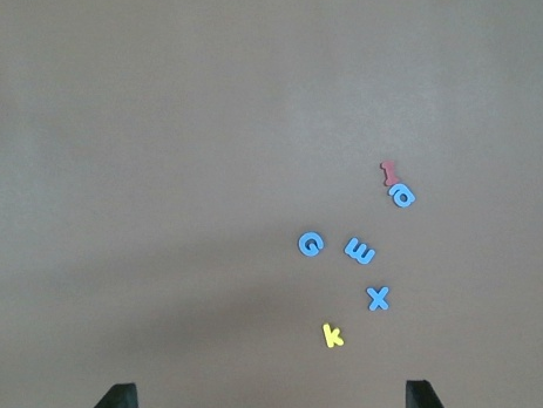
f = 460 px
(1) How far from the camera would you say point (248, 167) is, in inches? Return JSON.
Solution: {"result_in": 24.0}
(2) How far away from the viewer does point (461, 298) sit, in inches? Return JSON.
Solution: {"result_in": 23.5}
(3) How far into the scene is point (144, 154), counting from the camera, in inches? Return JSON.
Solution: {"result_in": 24.4}
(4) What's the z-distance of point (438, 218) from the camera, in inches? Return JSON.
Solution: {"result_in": 23.3}
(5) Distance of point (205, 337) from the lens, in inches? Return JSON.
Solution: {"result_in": 24.8}
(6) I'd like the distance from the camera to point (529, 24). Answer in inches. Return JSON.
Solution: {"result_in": 22.4}
